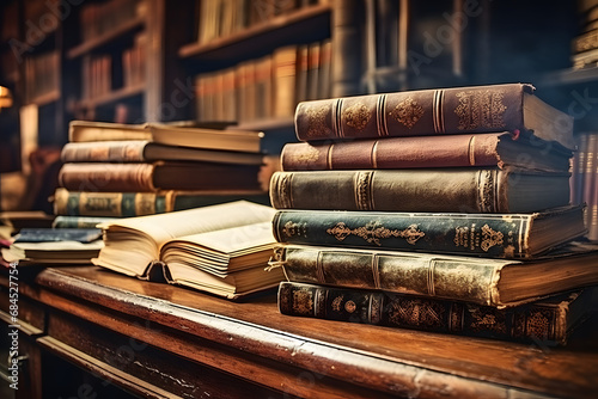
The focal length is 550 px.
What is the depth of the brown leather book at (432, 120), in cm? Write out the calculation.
Endpoints: (295, 110), (571, 117)
True span ≈ 31.0 cm
Apparent span = √((571 − 295)² + (117 − 110)²) = 276 px
Depth = focal length × true span / apparent span = 550 × 31.0 / 276 = 61.8 cm
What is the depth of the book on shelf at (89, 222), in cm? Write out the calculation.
Endpoints: (54, 218), (118, 218)
True span ≈ 14.4 cm
Apparent span = 118 − 54 = 64 px
Depth = focal length × true span / apparent span = 550 × 14.4 / 64 = 123.8 cm
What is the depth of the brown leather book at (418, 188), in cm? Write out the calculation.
Endpoints: (268, 190), (570, 190)
True span ≈ 34.1 cm
Apparent span = 570 − 268 = 302 px
Depth = focal length × true span / apparent span = 550 × 34.1 / 302 = 62.1 cm
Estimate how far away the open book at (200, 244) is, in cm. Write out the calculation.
Endpoints: (93, 263), (273, 235)
True span ≈ 29.1 cm
Apparent span = √((273 − 93)² + (263 − 235)²) = 182 px
Depth = focal length × true span / apparent span = 550 × 29.1 / 182 = 87.9 cm
